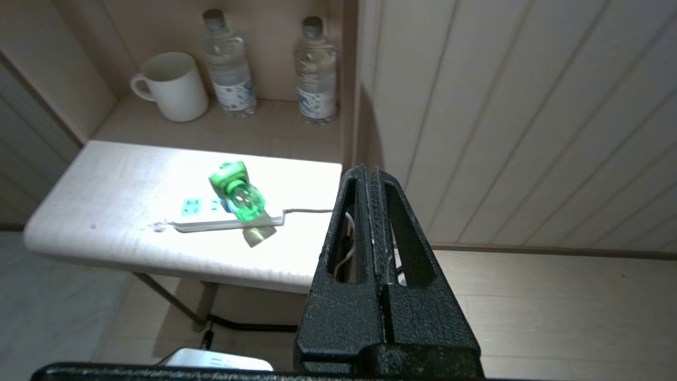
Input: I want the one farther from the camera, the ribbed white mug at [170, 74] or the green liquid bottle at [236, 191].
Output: the ribbed white mug
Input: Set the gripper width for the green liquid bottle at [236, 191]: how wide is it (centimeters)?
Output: 4.3 centimeters
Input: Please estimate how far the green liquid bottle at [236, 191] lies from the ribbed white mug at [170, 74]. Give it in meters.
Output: 0.346 meters
